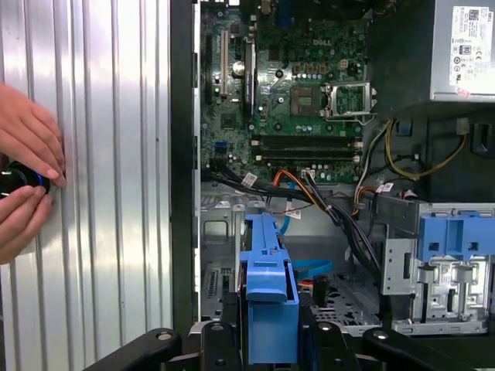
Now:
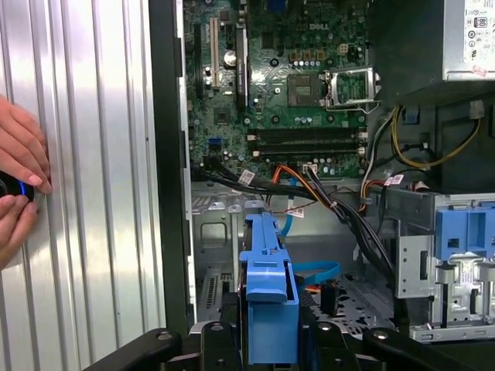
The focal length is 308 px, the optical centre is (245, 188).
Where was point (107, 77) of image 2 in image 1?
[123, 81]
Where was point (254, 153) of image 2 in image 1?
[257, 157]
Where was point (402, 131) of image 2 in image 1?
[395, 142]
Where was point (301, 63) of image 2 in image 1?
[304, 76]
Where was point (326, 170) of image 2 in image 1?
[323, 176]
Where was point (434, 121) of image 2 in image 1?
[425, 134]
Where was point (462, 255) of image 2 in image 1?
[442, 258]
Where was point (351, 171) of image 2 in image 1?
[346, 178]
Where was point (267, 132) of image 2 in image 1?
[269, 138]
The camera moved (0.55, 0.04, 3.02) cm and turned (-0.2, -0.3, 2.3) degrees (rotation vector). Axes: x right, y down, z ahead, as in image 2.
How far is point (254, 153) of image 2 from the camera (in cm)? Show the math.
In image 1: (257, 157)
Lens distortion: small
With the camera's turn undone = (257, 157) rotated by (0.2, 0.3, -2.3) degrees = (257, 155)
Disparity in x = 257 − 254 = 3 px, too small to triangulate
Depth ≈ 39.3 cm
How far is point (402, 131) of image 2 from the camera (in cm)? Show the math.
In image 1: (395, 142)
Lens distortion: small
With the camera's turn undone = (395, 142) rotated by (0.2, 0.3, -2.3) degrees = (395, 135)
Disparity in x = 395 − 402 = -7 px, too small to triangulate
Depth ≈ 43.2 cm
